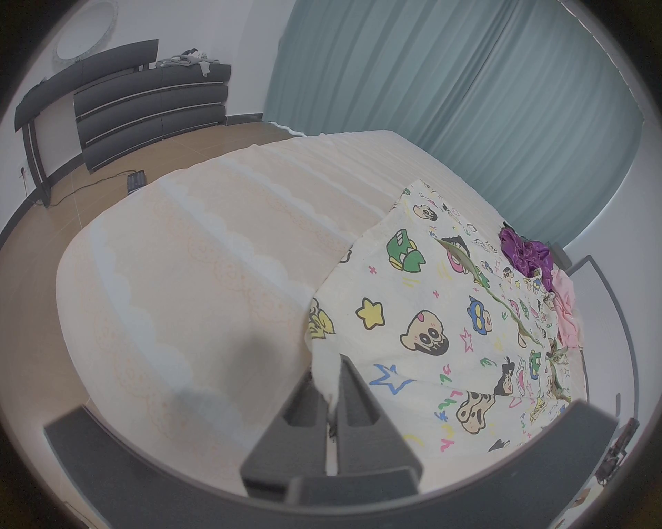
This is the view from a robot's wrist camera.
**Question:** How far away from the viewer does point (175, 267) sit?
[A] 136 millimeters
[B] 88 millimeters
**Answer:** B

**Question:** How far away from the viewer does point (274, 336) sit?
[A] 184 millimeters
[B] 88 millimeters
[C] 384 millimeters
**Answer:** B

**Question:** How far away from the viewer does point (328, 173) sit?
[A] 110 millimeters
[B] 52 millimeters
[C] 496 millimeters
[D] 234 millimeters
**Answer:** D

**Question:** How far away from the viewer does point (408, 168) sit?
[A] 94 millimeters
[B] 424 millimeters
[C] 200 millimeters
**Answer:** B

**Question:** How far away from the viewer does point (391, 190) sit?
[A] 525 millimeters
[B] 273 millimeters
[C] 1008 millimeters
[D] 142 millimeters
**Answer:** B

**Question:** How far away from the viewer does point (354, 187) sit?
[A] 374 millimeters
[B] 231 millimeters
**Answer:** B

